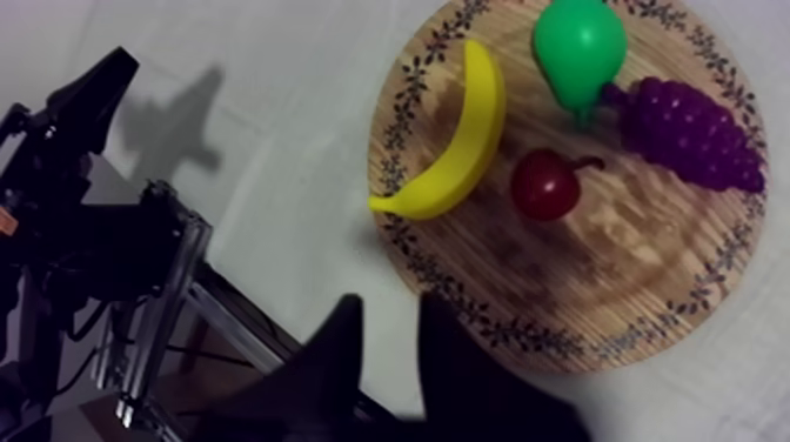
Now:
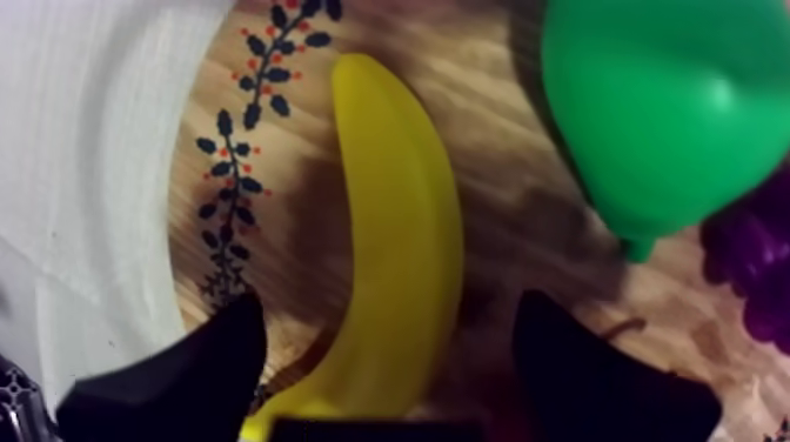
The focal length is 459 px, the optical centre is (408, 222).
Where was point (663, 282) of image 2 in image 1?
[602, 148]
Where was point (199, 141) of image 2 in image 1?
[403, 67]
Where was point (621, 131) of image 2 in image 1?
[552, 46]
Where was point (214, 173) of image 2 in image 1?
[407, 80]
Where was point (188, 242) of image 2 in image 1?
[385, 110]
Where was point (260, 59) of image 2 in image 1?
[436, 40]
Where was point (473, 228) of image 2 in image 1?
[512, 113]
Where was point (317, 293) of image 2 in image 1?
[441, 138]
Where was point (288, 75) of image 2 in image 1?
[446, 47]
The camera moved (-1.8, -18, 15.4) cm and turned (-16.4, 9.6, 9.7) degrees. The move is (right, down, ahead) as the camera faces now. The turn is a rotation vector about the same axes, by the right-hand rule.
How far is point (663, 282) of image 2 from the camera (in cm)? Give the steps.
In image 1: (602, 148)
Lens distortion: too large to triangulate
Depth ≈ 13.9 cm
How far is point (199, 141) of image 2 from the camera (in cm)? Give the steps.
In image 1: (403, 67)
Lens distortion: too large to triangulate
Depth ≈ 13.6 cm
